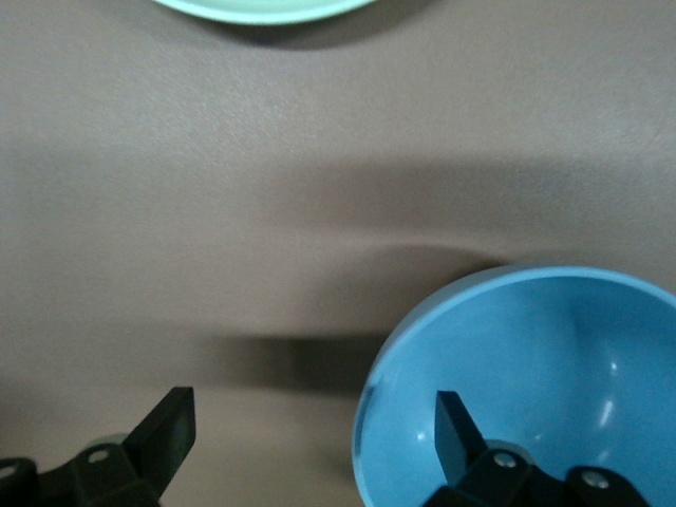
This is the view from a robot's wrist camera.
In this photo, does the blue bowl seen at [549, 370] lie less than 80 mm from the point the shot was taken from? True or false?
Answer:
false
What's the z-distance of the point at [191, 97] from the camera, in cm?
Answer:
It's 17.2 cm away.
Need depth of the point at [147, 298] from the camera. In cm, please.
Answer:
Close to 19.5 cm.
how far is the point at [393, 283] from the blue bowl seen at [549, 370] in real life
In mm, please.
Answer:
Estimated: 84 mm.
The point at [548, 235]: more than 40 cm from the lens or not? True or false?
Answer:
false
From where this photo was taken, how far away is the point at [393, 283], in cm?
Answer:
It's 18.9 cm away.
